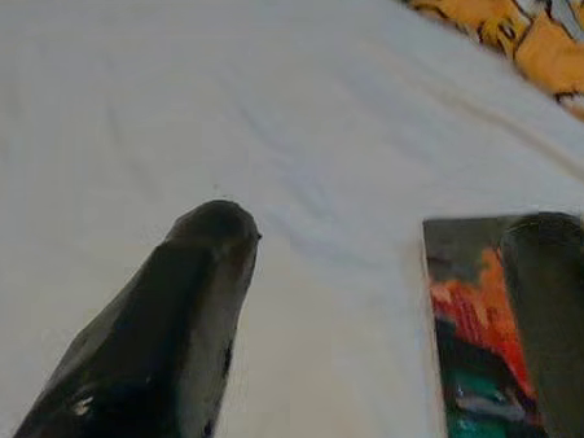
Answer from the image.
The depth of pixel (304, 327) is 257 millimeters.
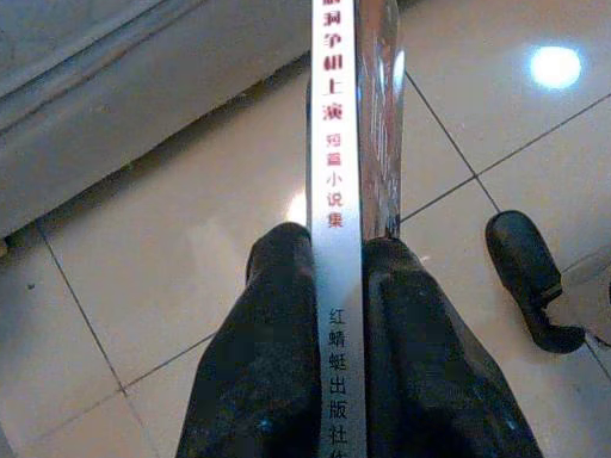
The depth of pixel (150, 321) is 683 millimeters.
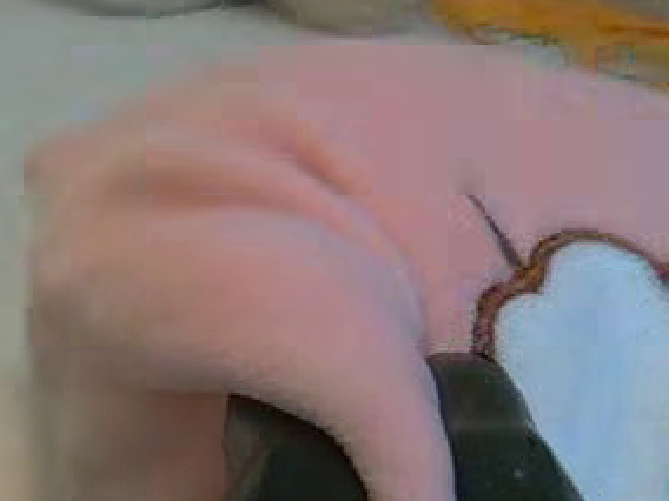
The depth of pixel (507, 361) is 124 millimeters.
